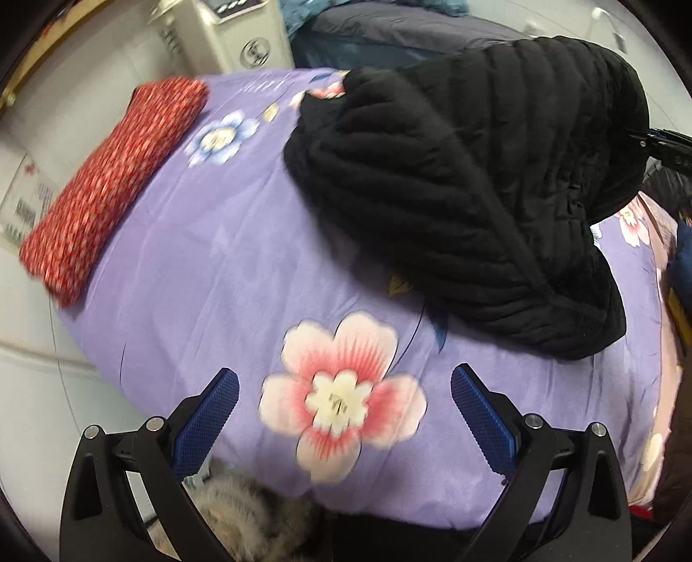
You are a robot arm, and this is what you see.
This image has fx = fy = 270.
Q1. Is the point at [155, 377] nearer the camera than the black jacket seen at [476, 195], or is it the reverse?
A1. black jacket seen at [476, 195]

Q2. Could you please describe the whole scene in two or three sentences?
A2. A bed with a floral purple sheet fills most of the view, with a quilted black garment spread across it and a patterned red pillow at the left edge. Two gripper fingers with blue pads reach in from the bottom, and a dark gripper is also visible at the right. Pale tiled surfaces and other household items surround the bed.

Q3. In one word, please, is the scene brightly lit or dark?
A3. Bright

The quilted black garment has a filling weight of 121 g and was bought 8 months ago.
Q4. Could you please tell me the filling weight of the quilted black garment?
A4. 121 g

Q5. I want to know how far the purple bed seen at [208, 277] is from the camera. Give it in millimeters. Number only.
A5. 277

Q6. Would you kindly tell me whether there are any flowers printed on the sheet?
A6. Yes, the sheet has flowers printed on it.

